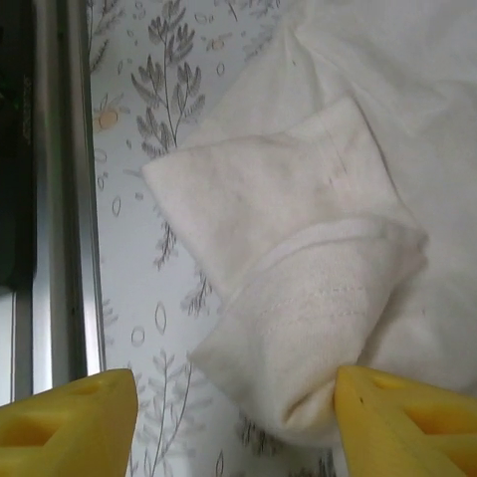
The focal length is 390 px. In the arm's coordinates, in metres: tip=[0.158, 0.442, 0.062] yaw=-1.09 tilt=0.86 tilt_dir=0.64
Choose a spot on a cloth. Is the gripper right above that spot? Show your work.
Cloth: pixel (443, 76)
Going straight down, the gripper lands at: (251, 389)
Offset right in the image ≈ 0.086 m
Offset up in the image ≈ 0.123 m
Image right, in the arm's axes = (cos(yaw), sin(yaw)) = (cos(-1.09), sin(-1.09)) = (0.462, -0.887)
Image up, in the arm's axes = (-sin(yaw), cos(yaw)) = (0.887, 0.462)
Move = offset right * image right + offset up * image up = 0.086 * (0.462, -0.887) + 0.123 * (0.887, 0.462) = (0.149, -0.019) m
New position = tip + move = (0.158, 0.442) + (0.149, -0.019) = (0.307, 0.423) m
Length of the move = sqrt(0.149^2 + (-0.019)^2) = 0.150 m
Lined up (within 0.02 m)? 0.150 >= 0.02, so no
